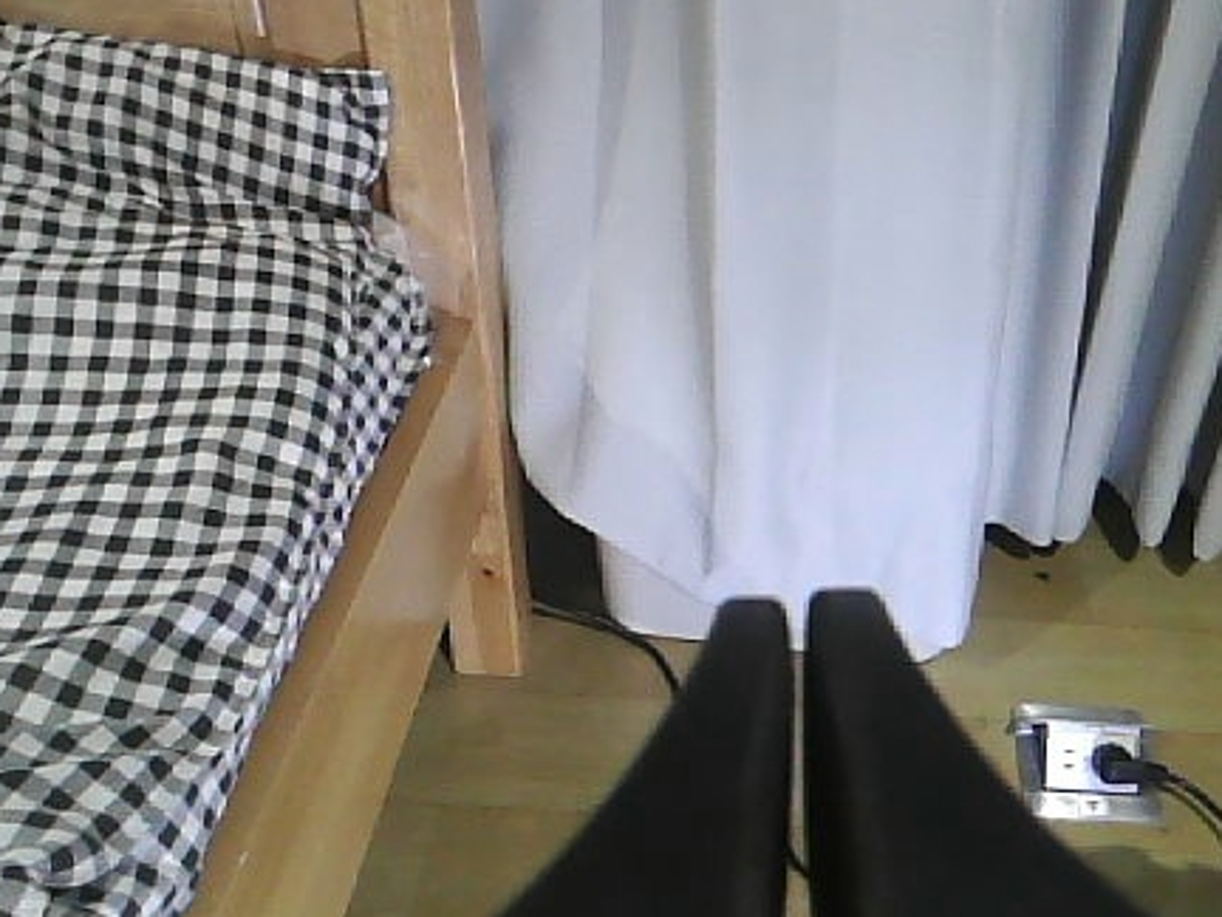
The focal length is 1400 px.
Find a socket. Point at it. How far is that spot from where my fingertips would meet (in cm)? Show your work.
Where the fingertips would meet: at (797, 689), depth ≈ 12.0 cm
Socket: at (1056, 737), depth ≈ 126.2 cm
Ahead = object depth - fingertip depth = 126.2 - 12.0 = 114.2 cm
Right of the fingertips ≈ 23.5 cm
Down from the fingertips ≈ 32.7 cm
Straight-line distance = √(ahead² + right² + down²) = √(114.2² + 23.5² + 32.7²) = 121.1 cm
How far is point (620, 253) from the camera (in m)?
1.124
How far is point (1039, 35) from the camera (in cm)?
105.6
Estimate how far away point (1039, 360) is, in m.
1.331
